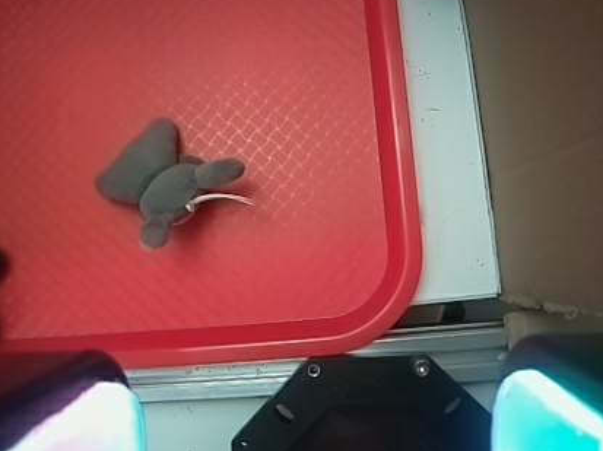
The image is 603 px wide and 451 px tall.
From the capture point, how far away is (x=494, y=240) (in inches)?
11.23

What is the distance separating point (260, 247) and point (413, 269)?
0.300 ft

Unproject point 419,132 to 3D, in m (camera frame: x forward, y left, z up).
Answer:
(0.290, -0.072, 0.056)

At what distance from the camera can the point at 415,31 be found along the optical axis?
0.29 m

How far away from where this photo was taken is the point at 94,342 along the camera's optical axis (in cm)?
28.8

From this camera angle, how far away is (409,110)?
0.29 meters

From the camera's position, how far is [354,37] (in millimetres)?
299

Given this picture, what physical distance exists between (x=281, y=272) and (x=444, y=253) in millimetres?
98

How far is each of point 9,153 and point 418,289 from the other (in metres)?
0.27

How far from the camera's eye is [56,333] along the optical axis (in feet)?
0.96

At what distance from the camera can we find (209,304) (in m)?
0.29

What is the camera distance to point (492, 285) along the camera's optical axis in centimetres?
28.4

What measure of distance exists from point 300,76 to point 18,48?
18.6 centimetres

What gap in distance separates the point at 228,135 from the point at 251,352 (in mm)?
131

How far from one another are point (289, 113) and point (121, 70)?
111mm

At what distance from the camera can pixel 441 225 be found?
287mm

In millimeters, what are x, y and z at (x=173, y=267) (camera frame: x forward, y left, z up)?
(293, 78, -26)

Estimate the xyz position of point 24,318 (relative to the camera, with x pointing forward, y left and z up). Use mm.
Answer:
(293, 172, -58)
